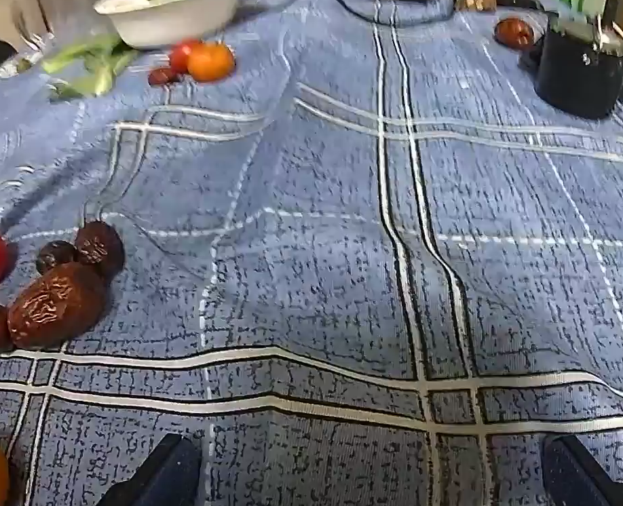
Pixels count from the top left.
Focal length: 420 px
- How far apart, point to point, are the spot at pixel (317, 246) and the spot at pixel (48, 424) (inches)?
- approx. 4.8 inches
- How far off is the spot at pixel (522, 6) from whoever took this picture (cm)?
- approx. 37.5 centimetres
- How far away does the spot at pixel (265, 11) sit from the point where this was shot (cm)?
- approx. 38.3 centimetres
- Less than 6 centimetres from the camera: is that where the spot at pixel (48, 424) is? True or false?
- false
